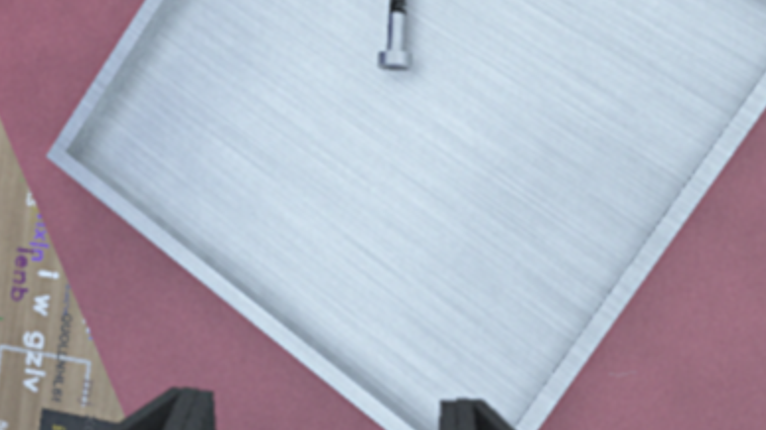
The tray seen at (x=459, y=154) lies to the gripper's right.
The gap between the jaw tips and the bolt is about 10.5 in.
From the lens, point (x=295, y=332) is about 14.3 in away.
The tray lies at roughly 14.3 in from the camera.
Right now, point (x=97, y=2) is 13.6 in from the gripper tips.
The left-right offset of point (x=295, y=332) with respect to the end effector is 1.5 in to the left.
